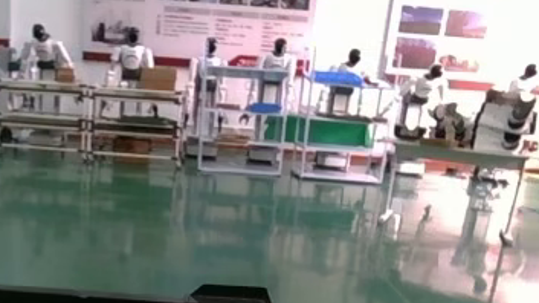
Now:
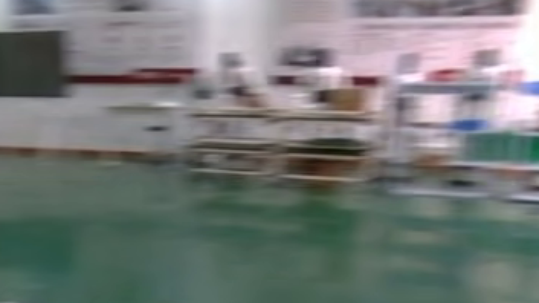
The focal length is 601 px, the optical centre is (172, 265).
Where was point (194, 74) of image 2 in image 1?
[3, 44]
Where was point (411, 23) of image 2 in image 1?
[214, 9]
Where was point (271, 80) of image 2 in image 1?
[82, 56]
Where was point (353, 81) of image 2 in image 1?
[162, 62]
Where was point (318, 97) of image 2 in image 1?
[129, 75]
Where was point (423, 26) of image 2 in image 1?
[225, 13]
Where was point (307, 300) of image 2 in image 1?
[119, 274]
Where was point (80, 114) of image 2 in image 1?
out of view
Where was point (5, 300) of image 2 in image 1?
out of view
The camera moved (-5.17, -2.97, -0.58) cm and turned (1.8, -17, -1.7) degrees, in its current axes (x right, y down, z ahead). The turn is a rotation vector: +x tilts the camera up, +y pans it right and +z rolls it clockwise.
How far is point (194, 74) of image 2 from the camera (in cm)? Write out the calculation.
Same point in image 1: (3, 44)
Lens distortion: small
Corrected for the turn = (3, 44) rotated by (-1.8, 17, 1.7) degrees = (192, 71)
Disparity in y = 71 − 74 = -3 px, too small to triangulate
Estimated depth ≈ 667.0 cm
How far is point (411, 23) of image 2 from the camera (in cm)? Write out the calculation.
Same point in image 1: (214, 9)
Lens distortion: small
Corrected for the turn = (214, 9) rotated by (-1.8, 17, 1.7) degrees = (409, 18)
Disparity in y = 18 − 23 = -5 px, too small to triangulate
Estimated depth ≈ 573.4 cm
